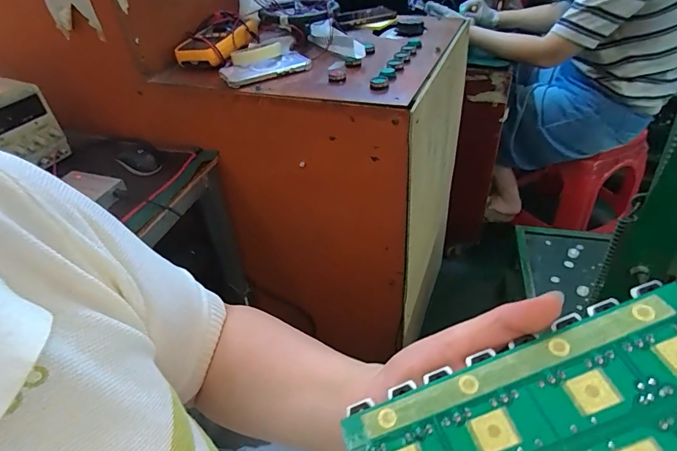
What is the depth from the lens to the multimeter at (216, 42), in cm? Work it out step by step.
Edge pixels: (176, 62), (258, 19)
True span parallel to the image plane ≈ 18.3 cm
Span in pixels = √((258 − 176)² + (62 − 19)²) = 93 px
Focal length ≈ 410 px
Depth = focal length × true span ÷ span in pixels = 410 × 18.3 ÷ 93 = 80.7 cm
